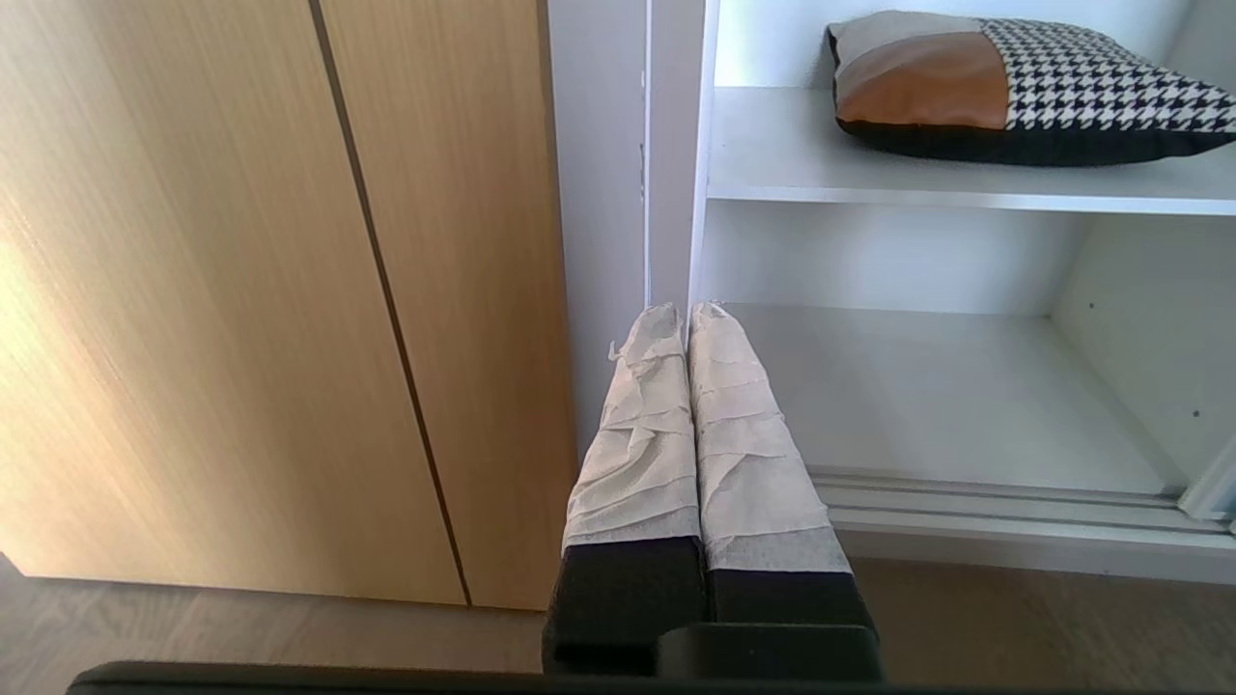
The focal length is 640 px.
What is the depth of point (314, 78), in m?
0.490
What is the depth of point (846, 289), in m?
1.354
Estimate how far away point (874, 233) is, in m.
1.269
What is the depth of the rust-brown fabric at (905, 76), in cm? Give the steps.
Real span ≈ 20.4 cm
Endpoints: (840, 73), (1007, 82)
Span in the image = √((1007 - 840)² + (82 - 73)²) = 167 px
Depth = focal length × real span / span in the image = 640 × 20.4 / 167 = 78.2 cm
